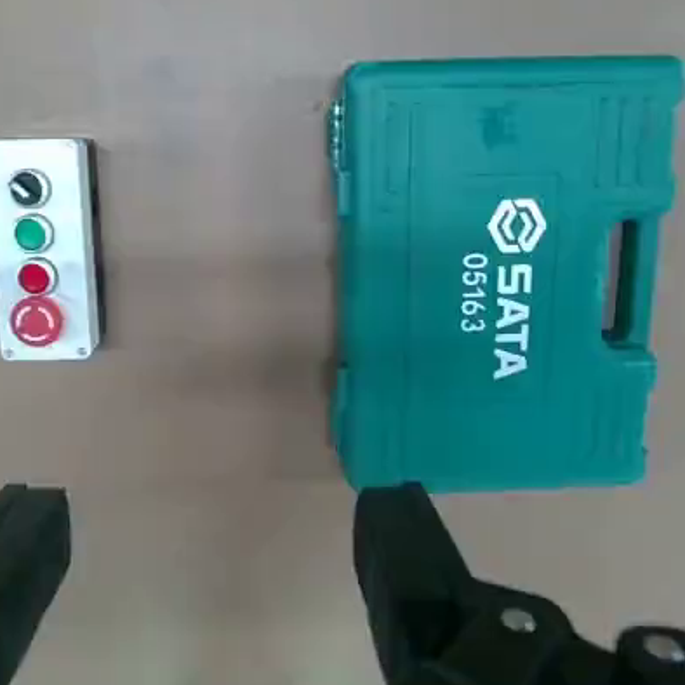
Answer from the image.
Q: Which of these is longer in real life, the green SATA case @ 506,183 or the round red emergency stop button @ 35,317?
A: green SATA case
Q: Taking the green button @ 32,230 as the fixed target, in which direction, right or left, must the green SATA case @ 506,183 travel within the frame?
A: left
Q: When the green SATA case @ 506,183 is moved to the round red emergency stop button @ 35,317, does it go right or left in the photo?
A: left
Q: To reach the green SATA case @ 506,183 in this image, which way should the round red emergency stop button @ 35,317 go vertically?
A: up
